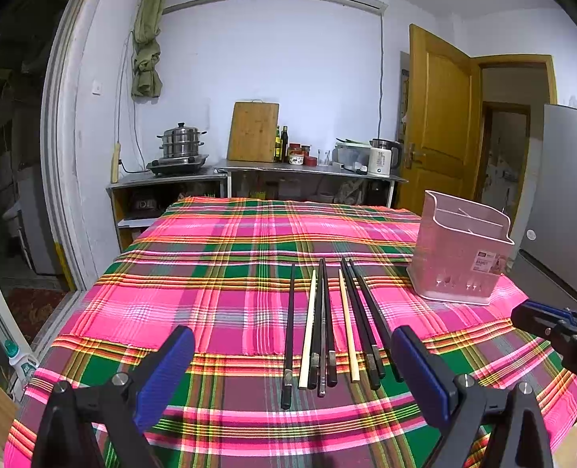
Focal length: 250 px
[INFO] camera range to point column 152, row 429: 11.8 centimeters
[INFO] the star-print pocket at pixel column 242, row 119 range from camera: no star-print pocket visible
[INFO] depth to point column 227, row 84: 146.2 centimeters
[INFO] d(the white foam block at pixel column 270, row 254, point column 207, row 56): not found
